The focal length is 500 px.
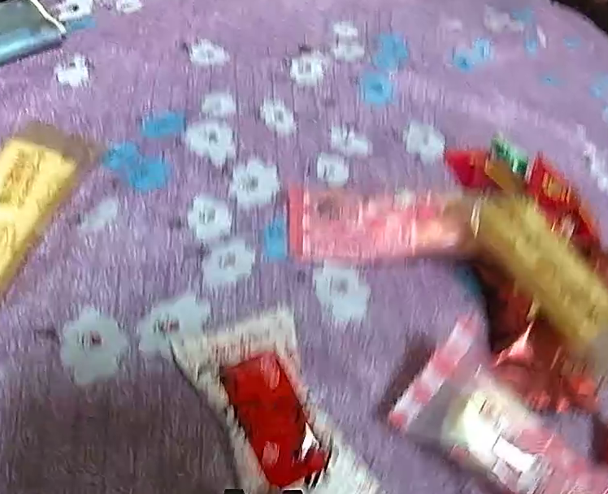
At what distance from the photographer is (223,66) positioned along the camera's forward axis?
0.858 ft

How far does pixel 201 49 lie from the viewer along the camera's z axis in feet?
0.884

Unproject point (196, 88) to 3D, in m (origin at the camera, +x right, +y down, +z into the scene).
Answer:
(-0.052, -0.083, 0.243)

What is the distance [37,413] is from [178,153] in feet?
0.406

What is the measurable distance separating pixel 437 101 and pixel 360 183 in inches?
4.12

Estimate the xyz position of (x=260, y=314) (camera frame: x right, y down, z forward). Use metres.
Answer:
(-0.015, 0.023, 0.171)

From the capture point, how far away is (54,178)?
178mm

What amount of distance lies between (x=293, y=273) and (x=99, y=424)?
8.8 centimetres

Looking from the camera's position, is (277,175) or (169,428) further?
(277,175)

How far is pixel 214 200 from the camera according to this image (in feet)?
0.651

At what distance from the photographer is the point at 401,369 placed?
172mm

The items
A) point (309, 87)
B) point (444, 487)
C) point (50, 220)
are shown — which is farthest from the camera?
point (309, 87)

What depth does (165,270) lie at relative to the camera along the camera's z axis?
0.172 metres

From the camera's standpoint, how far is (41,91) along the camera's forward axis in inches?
8.55

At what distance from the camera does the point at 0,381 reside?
0.431ft

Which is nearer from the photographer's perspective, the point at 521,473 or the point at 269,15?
the point at 521,473

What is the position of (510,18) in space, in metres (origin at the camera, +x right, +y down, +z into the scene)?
(0.219, -0.257, 0.467)

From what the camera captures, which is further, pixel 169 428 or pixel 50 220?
pixel 50 220

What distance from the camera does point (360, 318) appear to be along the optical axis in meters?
0.181

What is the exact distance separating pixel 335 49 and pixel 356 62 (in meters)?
0.018

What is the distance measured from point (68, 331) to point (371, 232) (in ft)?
0.384

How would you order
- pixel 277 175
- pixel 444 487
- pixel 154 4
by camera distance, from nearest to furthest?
pixel 444 487 → pixel 277 175 → pixel 154 4

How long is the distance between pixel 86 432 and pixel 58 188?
3.82 inches
